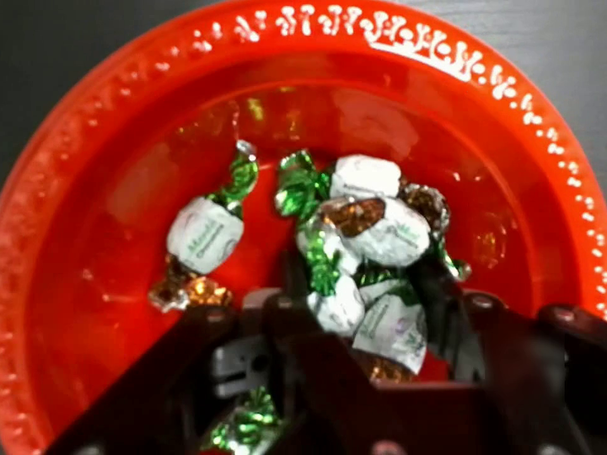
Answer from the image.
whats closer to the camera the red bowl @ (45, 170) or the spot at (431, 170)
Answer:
red bowl @ (45, 170)
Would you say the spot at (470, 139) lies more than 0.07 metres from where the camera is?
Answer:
yep
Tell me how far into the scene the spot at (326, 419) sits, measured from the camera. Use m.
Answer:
0.078
